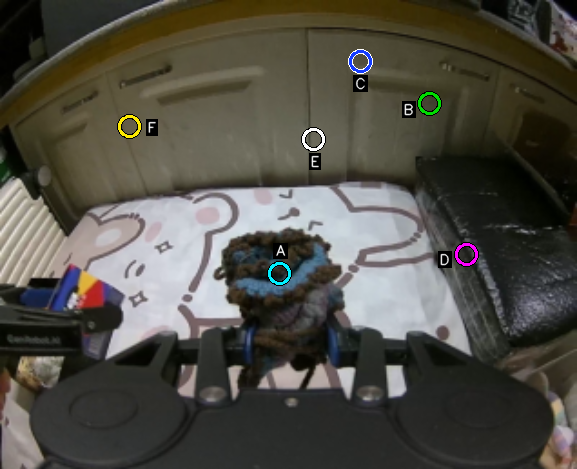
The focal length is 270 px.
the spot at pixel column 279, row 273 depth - 12 cm
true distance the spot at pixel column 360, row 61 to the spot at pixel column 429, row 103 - 14 cm
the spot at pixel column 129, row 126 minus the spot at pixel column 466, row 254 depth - 11 cm
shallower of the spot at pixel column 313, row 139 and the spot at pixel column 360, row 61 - the spot at pixel column 360, row 61
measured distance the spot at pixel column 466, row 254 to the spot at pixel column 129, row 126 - 59 cm
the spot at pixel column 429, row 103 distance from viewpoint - 37 cm
